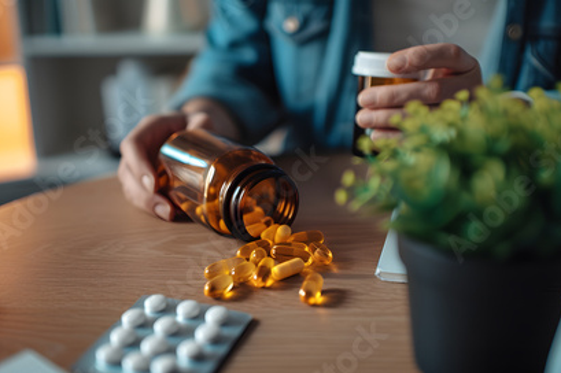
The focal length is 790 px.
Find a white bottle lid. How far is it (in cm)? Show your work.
Location: (376, 66)
Opposite edges: (355, 61), (419, 77)
Apparent size = sqrt((419 - 355)**2 + (77 - 61)**2) = 66 px
Actual size ~ 4.7 cm
Distance = focal length * actual size / apparent size = 790 * 4.7 / 66 = 56.3 cm
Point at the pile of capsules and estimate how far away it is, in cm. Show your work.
Location: (273, 263)
Opposite edges: (206, 276), (331, 253)
Apparent size = sqrt((331 - 206)**2 + (276 - 253)**2) = 127 px
Actual size ~ 8.0 cm
Distance = focal length * actual size / apparent size = 790 * 8.0 / 127 = 49.8 cm
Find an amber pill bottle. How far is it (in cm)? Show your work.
Location: (225, 184)
Opposite edges: (159, 152), (294, 217)
Apparent size = sqrt((294 - 159)**2 + (217 - 152)**2) = 150 px
Actual size ~ 10.0 cm
Distance = focal length * actual size / apparent size = 790 * 10.0 / 150 = 52.7 cm
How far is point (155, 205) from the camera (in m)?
0.578
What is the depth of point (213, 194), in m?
0.521
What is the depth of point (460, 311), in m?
0.371
